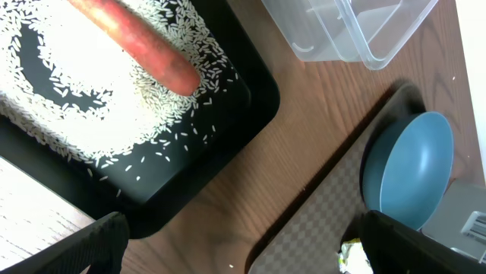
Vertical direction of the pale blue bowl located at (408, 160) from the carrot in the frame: down
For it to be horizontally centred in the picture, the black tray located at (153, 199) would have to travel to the right.
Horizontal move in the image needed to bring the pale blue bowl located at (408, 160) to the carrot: left.
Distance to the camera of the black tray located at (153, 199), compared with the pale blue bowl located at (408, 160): closer.
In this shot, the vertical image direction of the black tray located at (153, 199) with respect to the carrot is down.
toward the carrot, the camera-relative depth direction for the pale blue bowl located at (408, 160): closer
